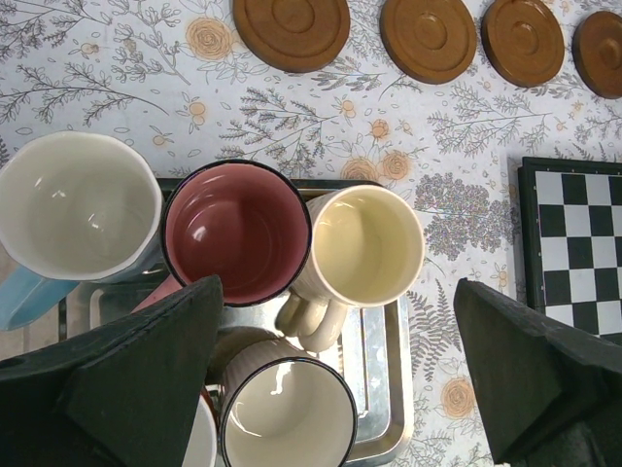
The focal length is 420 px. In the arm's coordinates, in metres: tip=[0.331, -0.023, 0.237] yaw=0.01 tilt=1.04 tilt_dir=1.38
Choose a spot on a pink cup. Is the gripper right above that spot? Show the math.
Pink cup: at (234, 229)
Where the gripper would land: (282, 292)
Offset right in the picture ≈ -0.020 m
Offset up in the picture ≈ 0.054 m
Picture right, in the arm's axes = (cos(yaw), sin(yaw)) = (cos(0.01), sin(0.01)) = (1.000, 0.010)
Picture up, in the arm's axes = (-sin(yaw), cos(yaw)) = (-0.010, 1.000)
Move = offset right × picture right + offset up × picture up = -0.020 × (1.000, 0.010) + 0.054 × (-0.010, 1.000) = (-0.021, 0.054) m
Goal = tip + move = (0.331, -0.023) + (-0.021, 0.054) = (0.310, 0.031) m
Distance to move = √((-0.021)² + 0.054²) = 0.058 m
Lined up (within 0.02 m)? 0.058 ≥ 0.02, so no
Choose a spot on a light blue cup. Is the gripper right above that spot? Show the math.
Light blue cup: at (74, 199)
Where the gripper would land: (282, 292)
Offset right in the picture ≈ -0.132 m
Offset up in the picture ≈ 0.063 m
Picture right, in the arm's axes = (cos(yaw), sin(yaw)) = (cos(0.01), sin(0.01)) = (1.000, 0.010)
Picture up, in the arm's axes = (-sin(yaw), cos(yaw)) = (-0.010, 1.000)
Move = offset right × picture right + offset up × picture up = -0.132 × (1.000, 0.010) + 0.063 × (-0.010, 1.000) = (-0.133, 0.062) m
Goal = tip + move = (0.331, -0.023) + (-0.133, 0.062) = (0.198, 0.039) m
Distance to move = √((-0.133)² + 0.062²) = 0.147 m
Lined up (within 0.02 m)? 0.147 ≥ 0.02, so no
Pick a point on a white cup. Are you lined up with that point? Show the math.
White cup: at (289, 409)
Where the gripper would land: (282, 292)
Offset right in the picture ≈ 0.029 m
Offset up in the picture ≈ -0.097 m
Picture right, in the arm's axes = (cos(yaw), sin(yaw)) = (cos(0.01), sin(0.01)) = (1.000, 0.010)
Picture up, in the arm's axes = (-sin(yaw), cos(yaw)) = (-0.010, 1.000)
Move = offset right × picture right + offset up × picture up = 0.029 × (1.000, 0.010) + (-0.097) × (-0.010, 1.000) = (0.030, -0.097) m
Goal = tip + move = (0.331, -0.023) + (0.030, -0.097) = (0.361, -0.120) m
Distance to move = √(0.030² + (-0.097)²) = 0.102 m
Lined up (within 0.02 m)? 0.102 ≥ 0.02, so no
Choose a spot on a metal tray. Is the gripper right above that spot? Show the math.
Metal tray: at (368, 355)
Where the gripper would land: (282, 292)
Offset right in the picture ≈ 0.104 m
Offset up in the picture ≈ -0.057 m
Picture right, in the arm's axes = (cos(yaw), sin(yaw)) = (cos(0.01), sin(0.01)) = (1.000, 0.010)
Picture up, in the arm's axes = (-sin(yaw), cos(yaw)) = (-0.010, 1.000)
Move = offset right × picture right + offset up × picture up = 0.104 × (1.000, 0.010) + (-0.057) × (-0.010, 1.000) = (0.105, -0.056) m
Goal = tip + move = (0.331, -0.023) + (0.105, -0.056) = (0.436, -0.079) m
Distance to move = √(0.105² + (-0.056)²) = 0.119 m
Lined up (within 0.02 m)? 0.119 ≥ 0.02, so no
